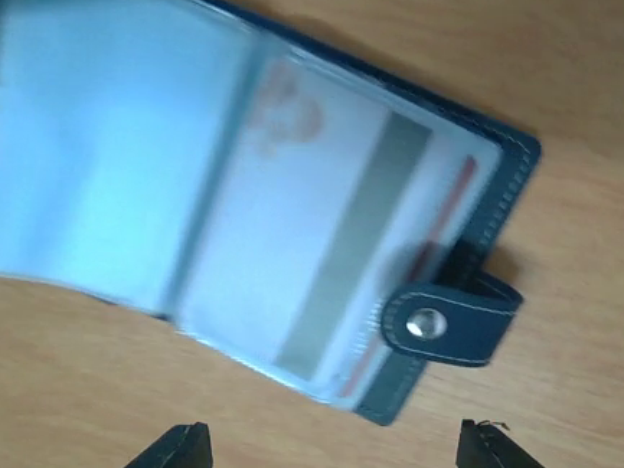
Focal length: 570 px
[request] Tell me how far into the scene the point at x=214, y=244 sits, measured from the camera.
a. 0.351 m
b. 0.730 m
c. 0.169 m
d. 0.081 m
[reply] c
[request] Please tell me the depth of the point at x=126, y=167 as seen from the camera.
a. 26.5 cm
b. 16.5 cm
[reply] b
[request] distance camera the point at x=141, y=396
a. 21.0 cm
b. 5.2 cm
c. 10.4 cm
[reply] a
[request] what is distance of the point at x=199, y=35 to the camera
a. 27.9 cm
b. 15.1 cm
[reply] b
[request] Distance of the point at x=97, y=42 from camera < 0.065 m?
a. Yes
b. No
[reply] b
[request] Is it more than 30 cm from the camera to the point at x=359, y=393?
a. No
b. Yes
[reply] a
